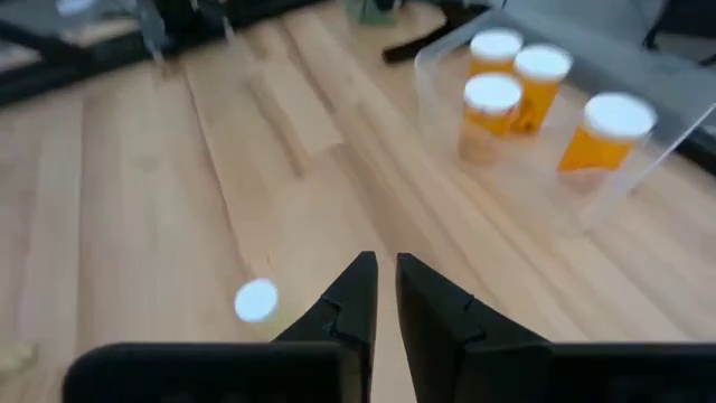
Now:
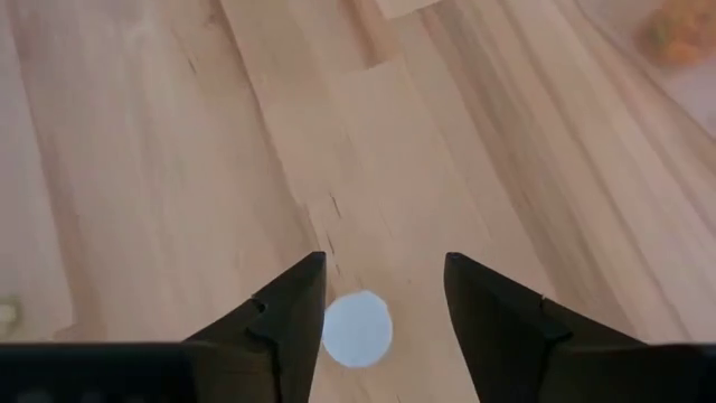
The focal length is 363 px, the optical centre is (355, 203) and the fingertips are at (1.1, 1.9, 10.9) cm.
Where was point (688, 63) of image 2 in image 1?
[490, 163]
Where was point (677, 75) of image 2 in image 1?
[487, 169]
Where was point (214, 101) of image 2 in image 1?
[197, 207]
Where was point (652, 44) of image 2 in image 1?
[468, 154]
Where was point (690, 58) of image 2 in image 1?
[489, 159]
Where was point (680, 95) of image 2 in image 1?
[493, 183]
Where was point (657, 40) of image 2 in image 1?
[469, 152]
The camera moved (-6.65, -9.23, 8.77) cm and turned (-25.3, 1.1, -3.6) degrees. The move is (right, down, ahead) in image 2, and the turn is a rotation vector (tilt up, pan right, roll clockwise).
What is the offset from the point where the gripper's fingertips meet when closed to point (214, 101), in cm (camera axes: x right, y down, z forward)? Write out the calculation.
In image 1: (197, 207)
Lens distortion: small
Without the rotation = (197, 207) rotated by (25.3, -1.1, 3.6) degrees = (176, 24)
Parallax in y = 24 - 101 = -77 px
Pixels from centre = 24 - 203 = -179 px
Depth = (focal length * move down - pixels from centre * move ahead) / parallax = (363 * (-9.23) - (-179) * 8.77) / (-77) = (-3350.49 - (-1569.83)) / (-77) = -1780.66 / (-77) = 23.1 cm
Right of the camera = (x - centre x) * depth / focal length = (214 - 355) * 23.1 / 363 = -9.0 cm
Down from the camera = (y - centre y) * depth / focal length = (101 - 203) * 23.1 / 363 = -6.5 cm
Offset = (right, down, depth) - fingertips = (-9.0, -6.5, 23.1) - (1.1, 1.9, 10.9) = (-10.1, -8.4, 12.2) cm
Between the fingers? no
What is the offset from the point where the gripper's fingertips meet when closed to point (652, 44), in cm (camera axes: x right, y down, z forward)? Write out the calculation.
In image 1: (468, 154)
Lens distortion: small
Without the rotation = (468, 154) rotated by (25.3, -1.1, 3.6) degrees = (488, -22)
Parallax in x = 488 - 652 = -164 px
Pixels from centre = 488 - 355 = 133 px
Depth = (focal length * move right - pixels from centre * move ahead) / parallax = (363 * (-6.65) - 133 * 8.77) / (-164) = (-2413.95 - 1166.41) / (-164) = -3580.36 / (-164) = 21.8 cm
Right of the camera ~ 18.1 cm
Down from the camera ~ -9.7 cm
Offset = (right, down, depth) - fingertips = (18.1, -9.7, 21.8) - (1.1, 1.9, 10.9) = (17.0, -11.6, 10.9) cm
Between the fingers? no
